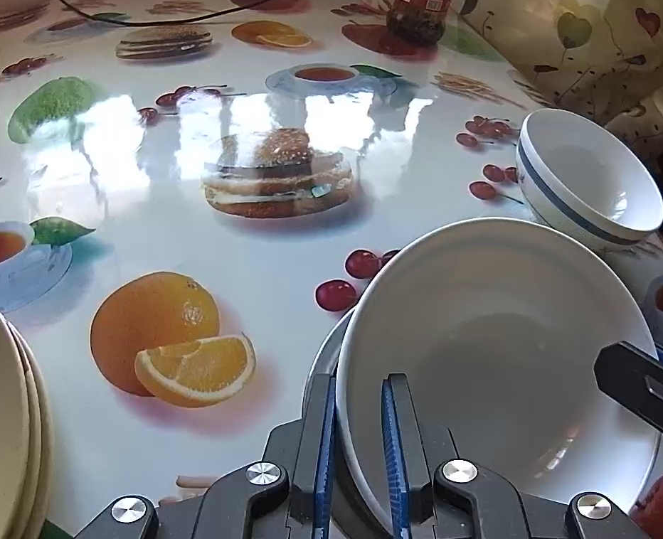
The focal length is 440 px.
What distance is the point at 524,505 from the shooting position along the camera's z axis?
0.066 m

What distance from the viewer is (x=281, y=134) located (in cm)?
28.9

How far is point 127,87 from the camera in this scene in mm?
302

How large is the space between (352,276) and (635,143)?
0.527m

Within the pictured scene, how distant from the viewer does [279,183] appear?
0.854 ft

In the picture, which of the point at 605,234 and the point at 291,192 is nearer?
the point at 605,234

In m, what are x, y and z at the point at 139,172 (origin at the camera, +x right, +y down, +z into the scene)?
(-0.120, -0.060, 0.249)

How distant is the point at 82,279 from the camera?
0.661 feet

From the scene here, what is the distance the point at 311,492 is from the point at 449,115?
0.333 meters

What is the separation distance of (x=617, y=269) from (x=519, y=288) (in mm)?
186

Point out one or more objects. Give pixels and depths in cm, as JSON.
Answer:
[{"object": "bench", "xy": [230, 133], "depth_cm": 28.3}]

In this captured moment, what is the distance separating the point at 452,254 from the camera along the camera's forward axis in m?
0.136

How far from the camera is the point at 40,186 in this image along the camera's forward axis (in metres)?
0.232

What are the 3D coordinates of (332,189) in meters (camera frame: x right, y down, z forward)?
(0.000, -0.049, 0.265)

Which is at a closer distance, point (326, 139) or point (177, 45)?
point (326, 139)

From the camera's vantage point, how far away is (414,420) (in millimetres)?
93

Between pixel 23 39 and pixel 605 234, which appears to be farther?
pixel 23 39

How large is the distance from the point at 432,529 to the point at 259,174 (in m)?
0.231
